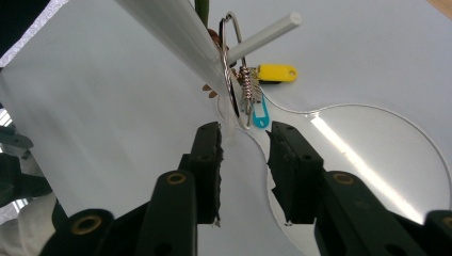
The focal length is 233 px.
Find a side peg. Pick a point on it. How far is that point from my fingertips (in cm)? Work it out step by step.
Where the fingertips would meet: at (243, 141), depth ≈ 11.2 cm
Side peg: at (264, 34), depth ≈ 11.9 cm
Ahead = object depth − fingertip depth = 11.9 − 11.2 = 0.7 cm
Right of the fingertips ≈ 1.1 cm
Down from the fingertips ≈ -5.4 cm
Straight-line distance = √(ahead² + right² + down²) = √(0.7² + 1.1² + (-5.4)²) = 5.6 cm
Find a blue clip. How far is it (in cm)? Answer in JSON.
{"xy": [259, 117], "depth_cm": 26.1}
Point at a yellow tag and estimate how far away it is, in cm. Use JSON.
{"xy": [276, 74], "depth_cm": 25.5}
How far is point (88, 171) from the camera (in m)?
0.324
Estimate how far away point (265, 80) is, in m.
0.256
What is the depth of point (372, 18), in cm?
24.9
